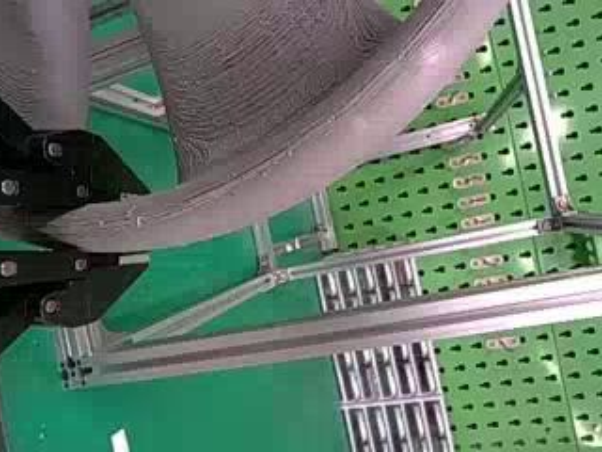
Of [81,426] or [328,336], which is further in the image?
[81,426]

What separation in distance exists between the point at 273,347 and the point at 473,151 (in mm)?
877

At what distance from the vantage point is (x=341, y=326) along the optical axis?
0.700 ft

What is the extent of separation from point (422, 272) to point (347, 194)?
10.55 inches

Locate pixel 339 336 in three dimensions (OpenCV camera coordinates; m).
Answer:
(0.020, 0.058, 0.214)

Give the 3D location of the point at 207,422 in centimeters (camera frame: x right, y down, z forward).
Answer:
(-8.9, 18.9, 39.0)

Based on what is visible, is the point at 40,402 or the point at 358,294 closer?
the point at 40,402

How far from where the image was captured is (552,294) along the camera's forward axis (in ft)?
0.60

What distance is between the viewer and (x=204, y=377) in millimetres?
401

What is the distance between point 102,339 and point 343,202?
0.82m

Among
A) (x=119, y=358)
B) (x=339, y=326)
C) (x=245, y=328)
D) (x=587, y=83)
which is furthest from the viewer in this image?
(x=587, y=83)

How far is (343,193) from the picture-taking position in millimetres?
1040

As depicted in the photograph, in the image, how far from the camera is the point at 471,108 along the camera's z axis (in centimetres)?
94.1

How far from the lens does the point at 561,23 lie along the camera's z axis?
0.88 m

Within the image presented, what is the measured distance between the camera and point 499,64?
0.92m

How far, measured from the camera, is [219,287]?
0.47 m

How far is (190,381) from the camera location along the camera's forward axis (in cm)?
38.0

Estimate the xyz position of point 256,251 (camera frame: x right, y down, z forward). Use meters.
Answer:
(-0.064, 0.037, 0.598)

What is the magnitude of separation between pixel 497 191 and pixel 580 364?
44.2cm

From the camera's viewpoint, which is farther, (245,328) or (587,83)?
(587,83)

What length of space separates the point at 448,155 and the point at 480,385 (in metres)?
0.56

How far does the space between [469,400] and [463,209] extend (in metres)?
0.46

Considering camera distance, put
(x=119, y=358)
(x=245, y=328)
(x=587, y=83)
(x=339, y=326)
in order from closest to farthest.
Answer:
(x=339, y=326)
(x=245, y=328)
(x=119, y=358)
(x=587, y=83)
